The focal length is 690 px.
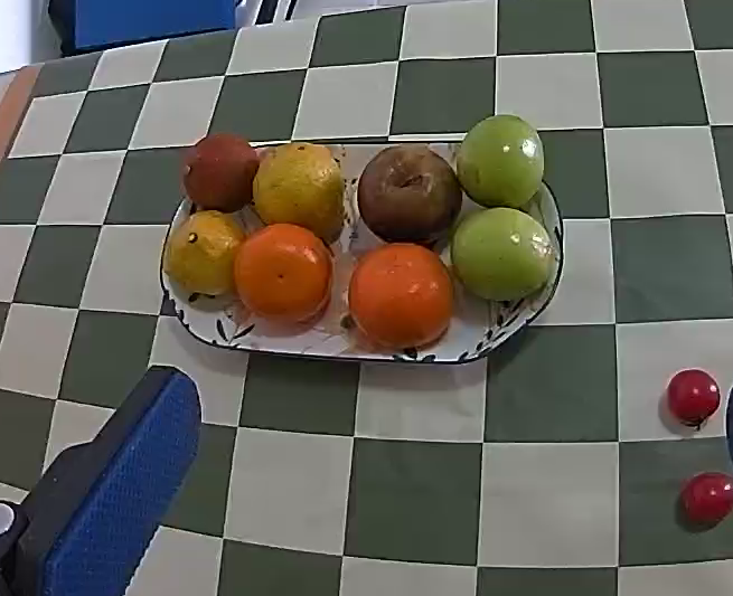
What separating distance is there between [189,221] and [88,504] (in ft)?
1.229

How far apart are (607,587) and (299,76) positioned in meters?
0.448

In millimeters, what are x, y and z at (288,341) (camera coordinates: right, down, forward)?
(-50, 28, 438)

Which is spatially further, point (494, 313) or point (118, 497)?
point (494, 313)

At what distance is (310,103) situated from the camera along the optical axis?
0.540 meters

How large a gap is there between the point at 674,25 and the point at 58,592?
558 millimetres

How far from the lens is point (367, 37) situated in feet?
1.820

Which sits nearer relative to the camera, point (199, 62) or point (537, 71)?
point (537, 71)

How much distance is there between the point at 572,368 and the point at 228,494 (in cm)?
23.0

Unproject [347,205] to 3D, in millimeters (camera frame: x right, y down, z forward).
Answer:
(-14, -65, 481)

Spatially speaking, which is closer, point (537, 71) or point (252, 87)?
point (537, 71)

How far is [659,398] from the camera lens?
0.382 m

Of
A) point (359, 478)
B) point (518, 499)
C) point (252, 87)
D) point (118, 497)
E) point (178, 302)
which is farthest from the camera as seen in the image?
point (252, 87)

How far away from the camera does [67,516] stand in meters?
0.082

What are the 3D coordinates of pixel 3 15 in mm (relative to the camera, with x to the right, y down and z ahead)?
(-644, -451, 1001)

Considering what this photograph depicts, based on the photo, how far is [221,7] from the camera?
3.259 ft

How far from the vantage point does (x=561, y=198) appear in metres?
0.450

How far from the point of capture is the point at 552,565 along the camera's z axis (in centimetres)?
36.3

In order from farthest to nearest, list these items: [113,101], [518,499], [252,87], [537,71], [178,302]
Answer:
1. [113,101]
2. [252,87]
3. [537,71]
4. [178,302]
5. [518,499]

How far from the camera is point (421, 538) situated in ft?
1.276

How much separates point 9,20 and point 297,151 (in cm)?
90.3

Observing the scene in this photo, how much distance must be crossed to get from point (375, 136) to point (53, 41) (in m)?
0.942

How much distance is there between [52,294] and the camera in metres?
0.531
